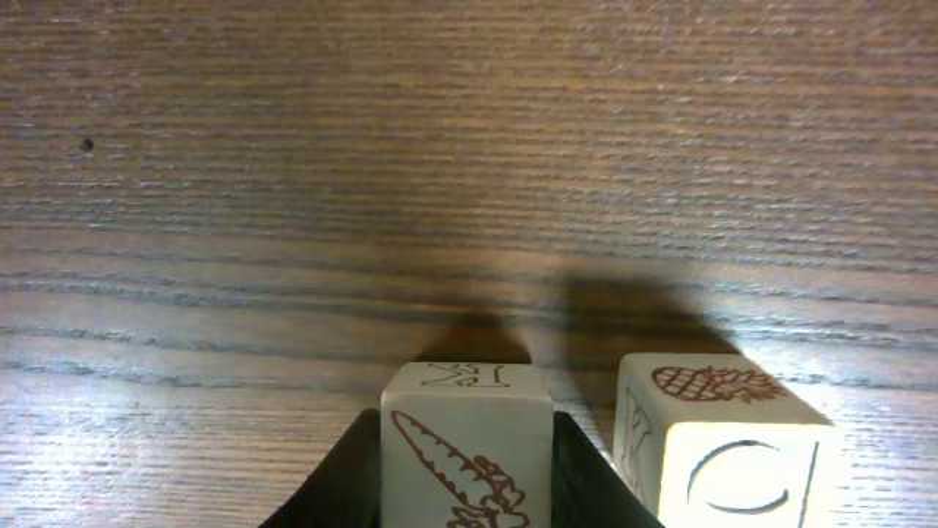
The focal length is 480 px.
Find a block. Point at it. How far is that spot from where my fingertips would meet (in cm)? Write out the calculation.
Where the fingertips would meet: pixel (463, 437), depth ≈ 9.5 cm
Block: pixel (466, 411), depth ≈ 7.8 cm
Forward = object depth - fingertip depth = 7.8 - 9.5 = -1.7 cm
Right of the fingertips ≈ 0.1 cm
Down from the fingertips ≈ -1.0 cm
Straight-line distance = √(forward² + right² + down²) = √((-1.7)² + 0.1² + (-1.0)²) = 2.0 cm
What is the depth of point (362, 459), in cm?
7.4
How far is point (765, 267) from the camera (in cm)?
10.6
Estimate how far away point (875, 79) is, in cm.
9.8
